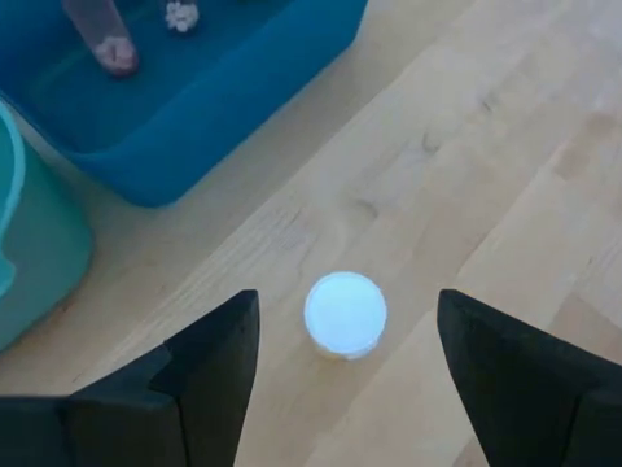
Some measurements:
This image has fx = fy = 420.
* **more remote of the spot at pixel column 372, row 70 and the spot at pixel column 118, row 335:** the spot at pixel column 372, row 70
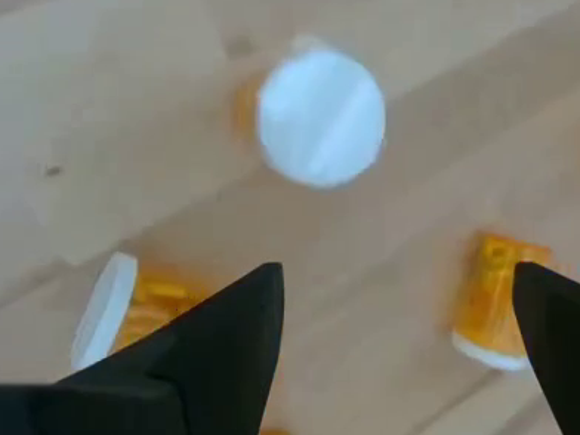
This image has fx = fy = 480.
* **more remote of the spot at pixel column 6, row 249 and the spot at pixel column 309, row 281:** the spot at pixel column 309, row 281
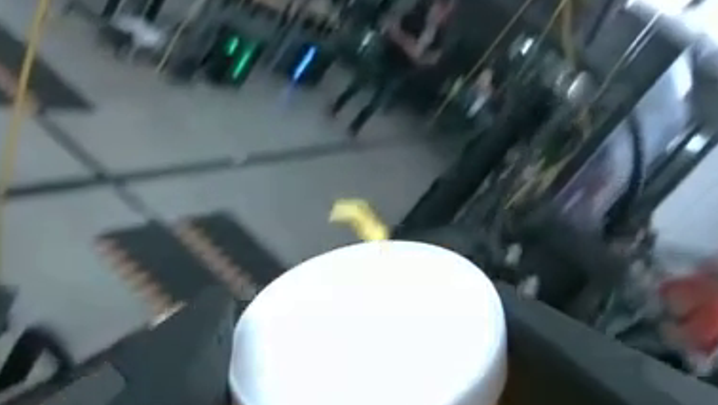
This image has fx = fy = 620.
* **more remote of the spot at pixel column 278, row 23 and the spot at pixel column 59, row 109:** the spot at pixel column 278, row 23
